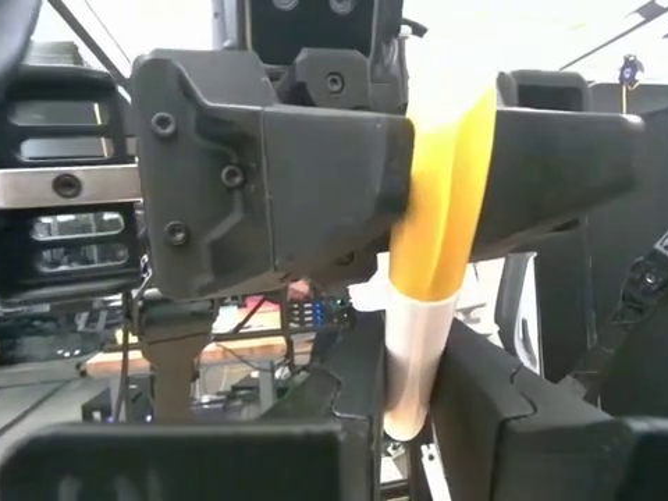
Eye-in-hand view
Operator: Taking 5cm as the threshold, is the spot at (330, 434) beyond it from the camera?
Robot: no
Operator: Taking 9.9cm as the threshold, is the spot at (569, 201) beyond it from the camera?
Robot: no
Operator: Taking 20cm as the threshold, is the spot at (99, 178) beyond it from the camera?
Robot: no
